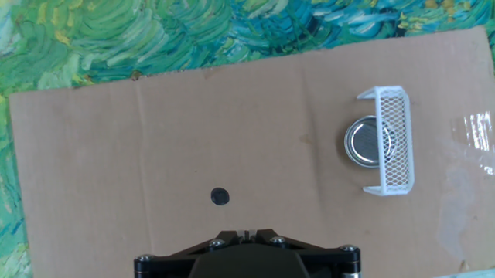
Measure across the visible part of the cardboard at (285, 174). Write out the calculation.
Real size ~ 52.0 cm
Opposite edges: (24, 209), (478, 149)
Size in pixels = sqrt((478 - 24)**2 + (209 - 149)**2) = 458 px
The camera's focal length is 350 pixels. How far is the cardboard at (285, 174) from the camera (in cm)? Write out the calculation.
Depth = focal length * real size / size in pixels = 350 * 52.0 / 458 = 39.7 cm
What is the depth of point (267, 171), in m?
0.40
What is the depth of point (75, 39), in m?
0.41
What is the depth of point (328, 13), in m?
0.41
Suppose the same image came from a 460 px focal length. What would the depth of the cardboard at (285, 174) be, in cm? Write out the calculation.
Depth = focal length * real size / size in pixels = 460 * 52.0 / 458 = 52.2 cm
